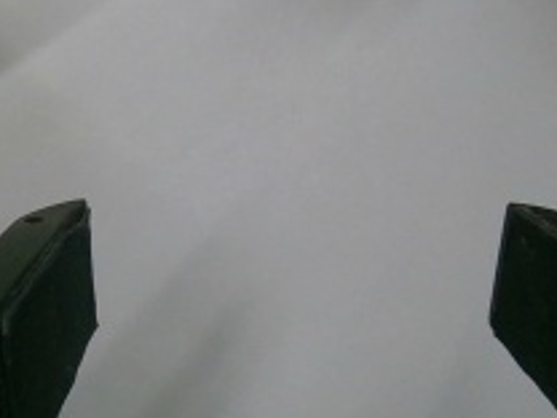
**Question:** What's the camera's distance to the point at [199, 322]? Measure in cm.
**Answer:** 16.9 centimetres

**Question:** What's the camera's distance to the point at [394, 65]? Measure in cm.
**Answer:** 25.4 centimetres

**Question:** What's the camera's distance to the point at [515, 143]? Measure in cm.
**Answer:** 24.6 centimetres

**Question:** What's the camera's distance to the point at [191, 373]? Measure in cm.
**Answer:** 16.0 centimetres

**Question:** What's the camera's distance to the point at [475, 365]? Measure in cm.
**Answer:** 18.6 centimetres

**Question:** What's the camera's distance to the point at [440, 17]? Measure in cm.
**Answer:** 28.2 centimetres

